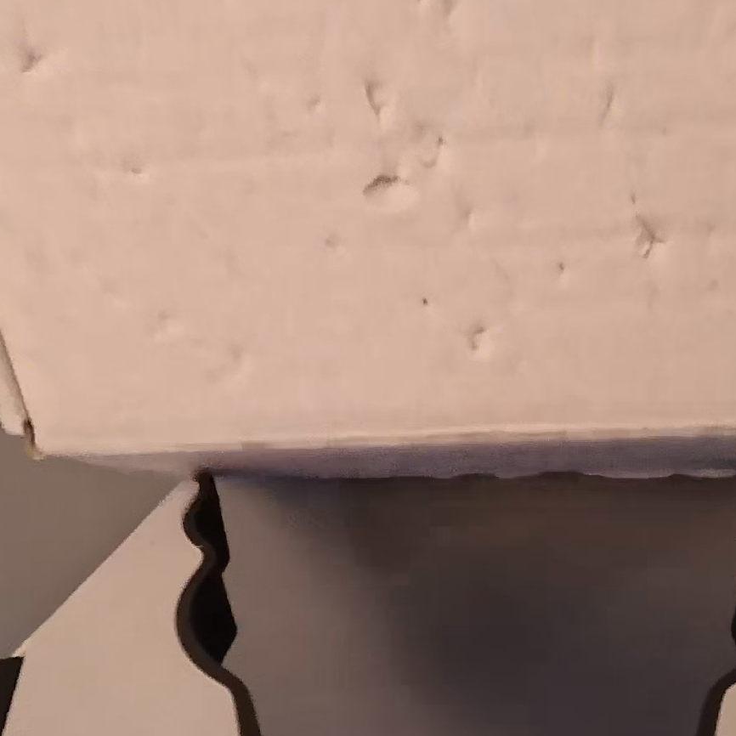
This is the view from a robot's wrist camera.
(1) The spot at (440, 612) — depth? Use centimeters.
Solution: I'd estimate 17 cm.
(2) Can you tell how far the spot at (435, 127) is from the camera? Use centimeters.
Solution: 9 cm from the camera.
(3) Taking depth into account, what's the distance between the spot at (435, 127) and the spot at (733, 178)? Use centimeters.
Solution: They're about 4 cm apart.
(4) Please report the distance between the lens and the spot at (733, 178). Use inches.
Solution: About 3 in.
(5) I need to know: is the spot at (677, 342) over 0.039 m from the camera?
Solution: Yes.
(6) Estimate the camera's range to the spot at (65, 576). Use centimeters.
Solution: That's 19 cm.
